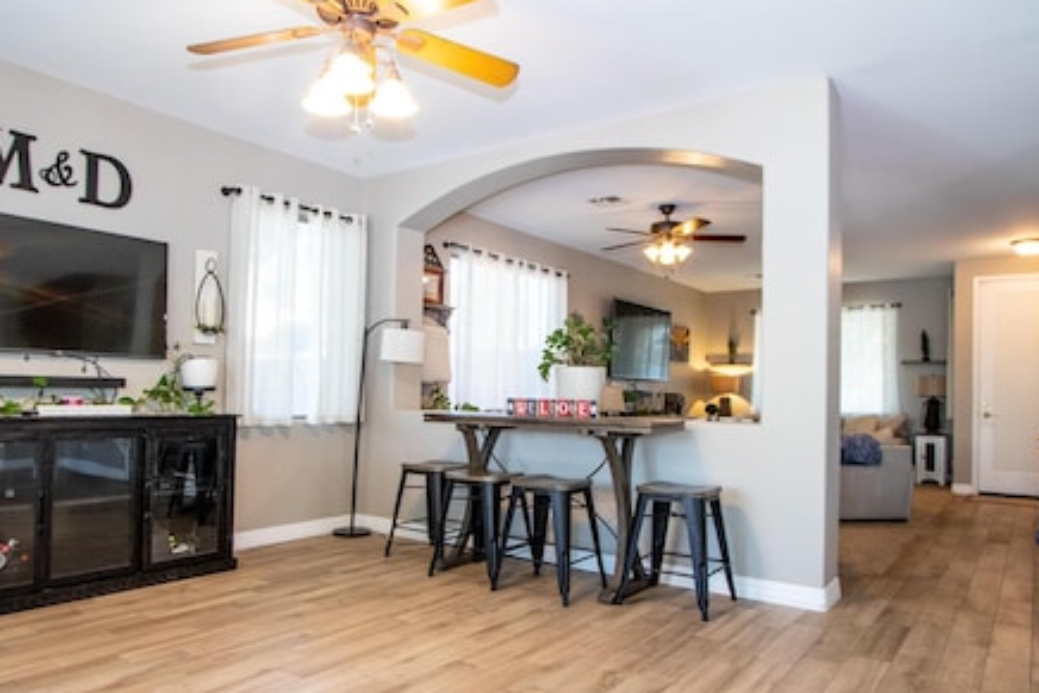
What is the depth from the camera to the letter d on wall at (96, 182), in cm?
414.5
